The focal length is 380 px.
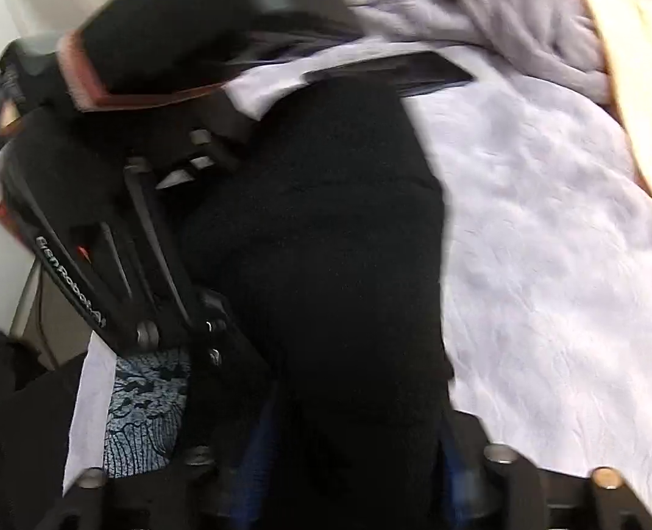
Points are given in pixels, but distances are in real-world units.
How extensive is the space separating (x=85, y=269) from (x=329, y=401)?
6.9cm

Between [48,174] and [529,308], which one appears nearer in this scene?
[48,174]

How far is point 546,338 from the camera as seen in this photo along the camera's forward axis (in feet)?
0.549

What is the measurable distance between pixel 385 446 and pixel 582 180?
24.6 centimetres

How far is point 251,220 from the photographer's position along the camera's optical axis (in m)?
0.100

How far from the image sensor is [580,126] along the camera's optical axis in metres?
0.243

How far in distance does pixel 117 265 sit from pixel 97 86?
43 millimetres

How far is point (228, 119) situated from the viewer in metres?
0.121

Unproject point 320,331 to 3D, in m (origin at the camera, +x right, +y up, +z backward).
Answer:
(-0.001, -0.016, -0.091)

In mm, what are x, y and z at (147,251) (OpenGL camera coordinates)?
(-43, 4, -83)

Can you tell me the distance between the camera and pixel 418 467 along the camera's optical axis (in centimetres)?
8.4

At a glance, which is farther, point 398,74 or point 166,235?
point 398,74

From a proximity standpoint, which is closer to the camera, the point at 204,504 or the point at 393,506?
the point at 204,504

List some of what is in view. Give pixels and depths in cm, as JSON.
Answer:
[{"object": "bed", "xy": [570, 270], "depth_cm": 18.7}]

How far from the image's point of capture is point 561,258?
0.629 ft

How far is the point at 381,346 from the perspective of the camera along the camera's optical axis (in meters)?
0.088

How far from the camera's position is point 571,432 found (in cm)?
13.9

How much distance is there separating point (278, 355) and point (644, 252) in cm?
25.4
